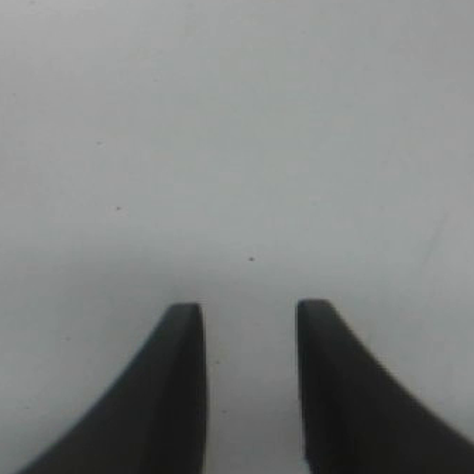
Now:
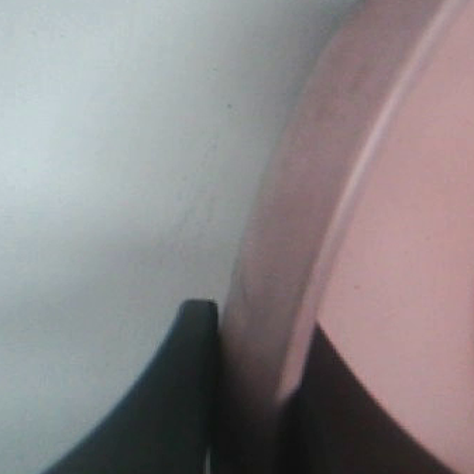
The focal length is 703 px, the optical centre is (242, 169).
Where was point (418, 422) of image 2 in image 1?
out of view
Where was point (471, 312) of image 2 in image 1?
out of view
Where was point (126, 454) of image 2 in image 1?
on the gripper
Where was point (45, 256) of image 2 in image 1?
out of view
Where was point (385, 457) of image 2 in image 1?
on the gripper
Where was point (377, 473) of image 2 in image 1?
on the gripper
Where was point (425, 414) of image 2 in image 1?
out of view
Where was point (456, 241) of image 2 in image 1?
out of view
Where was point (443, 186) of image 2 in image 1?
out of view
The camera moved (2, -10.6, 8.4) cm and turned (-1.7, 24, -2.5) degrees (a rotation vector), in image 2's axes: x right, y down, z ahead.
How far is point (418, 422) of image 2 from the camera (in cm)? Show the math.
Match in image 1: out of view, so can't triangulate
Estimated depth: about 14.4 cm
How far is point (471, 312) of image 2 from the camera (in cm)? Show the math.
Match in image 1: out of view, so can't triangulate
Estimated depth: about 15.4 cm
